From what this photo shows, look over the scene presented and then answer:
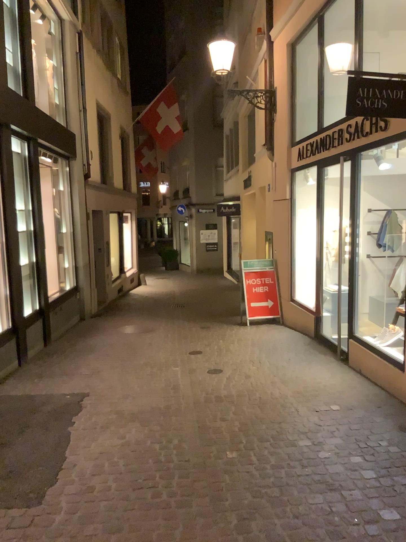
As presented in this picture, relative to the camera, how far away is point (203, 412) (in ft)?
13.3

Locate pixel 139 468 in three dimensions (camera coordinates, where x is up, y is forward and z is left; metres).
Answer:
(-1.39, 3.10, 0.43)

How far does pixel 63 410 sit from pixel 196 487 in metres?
1.80

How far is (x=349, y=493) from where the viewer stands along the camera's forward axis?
8.93 feet

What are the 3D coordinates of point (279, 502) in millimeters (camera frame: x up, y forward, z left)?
(-1397, 2668, -455)

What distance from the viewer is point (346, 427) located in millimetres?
3625

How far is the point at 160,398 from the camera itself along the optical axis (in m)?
4.44

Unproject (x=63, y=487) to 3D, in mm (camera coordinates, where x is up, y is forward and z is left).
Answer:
(-1414, 2881, 885)

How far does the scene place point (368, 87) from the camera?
350 cm

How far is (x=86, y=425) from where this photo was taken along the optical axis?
3812 mm

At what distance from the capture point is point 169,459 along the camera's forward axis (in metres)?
3.21

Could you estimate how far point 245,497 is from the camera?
273 cm

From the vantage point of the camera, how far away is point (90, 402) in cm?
434

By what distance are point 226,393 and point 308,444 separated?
129cm
